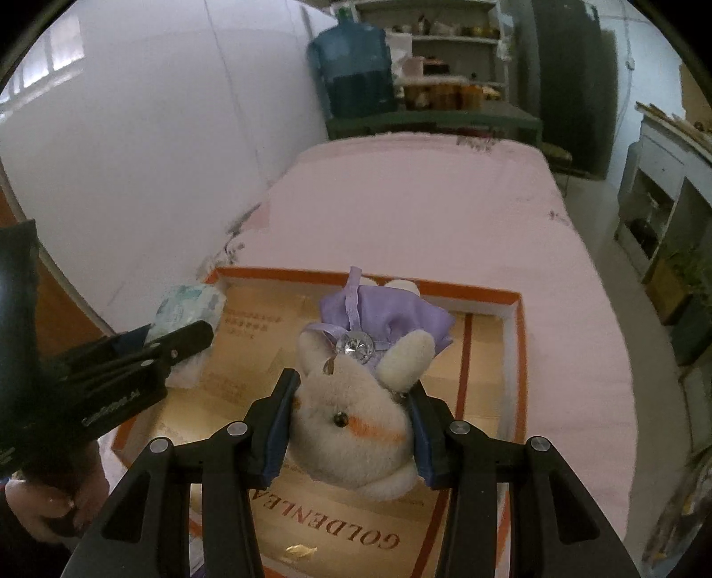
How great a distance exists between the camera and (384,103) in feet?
2.667

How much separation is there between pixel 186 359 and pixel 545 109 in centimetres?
216.3

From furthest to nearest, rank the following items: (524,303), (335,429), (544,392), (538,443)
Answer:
(524,303) > (544,392) > (335,429) > (538,443)

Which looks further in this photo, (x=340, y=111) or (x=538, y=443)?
(x=340, y=111)

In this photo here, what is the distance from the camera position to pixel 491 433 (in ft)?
0.483

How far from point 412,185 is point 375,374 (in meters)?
0.355

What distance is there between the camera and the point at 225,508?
0.042 meters

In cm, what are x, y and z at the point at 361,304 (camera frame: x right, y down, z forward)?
(0.4, 0.0, 12.0)

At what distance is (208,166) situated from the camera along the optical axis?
0.378m

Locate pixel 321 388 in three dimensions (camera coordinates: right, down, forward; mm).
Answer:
(-11, 30, 93)

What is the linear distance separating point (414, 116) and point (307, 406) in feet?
3.280

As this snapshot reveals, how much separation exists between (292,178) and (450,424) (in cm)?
52.4

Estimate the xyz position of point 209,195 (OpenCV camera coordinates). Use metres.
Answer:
(-0.239, -0.184, 0.393)

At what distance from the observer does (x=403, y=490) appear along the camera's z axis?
0.255ft

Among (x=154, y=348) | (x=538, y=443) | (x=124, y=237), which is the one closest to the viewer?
(x=538, y=443)

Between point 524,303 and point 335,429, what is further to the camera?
point 524,303

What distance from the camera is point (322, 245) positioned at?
0.317 m

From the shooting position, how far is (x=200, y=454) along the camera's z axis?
63 millimetres

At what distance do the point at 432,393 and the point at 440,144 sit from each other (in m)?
0.480

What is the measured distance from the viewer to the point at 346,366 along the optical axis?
0.316ft

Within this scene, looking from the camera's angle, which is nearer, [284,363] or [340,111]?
[284,363]

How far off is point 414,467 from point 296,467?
0.108m

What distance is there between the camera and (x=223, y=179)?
41.8 centimetres
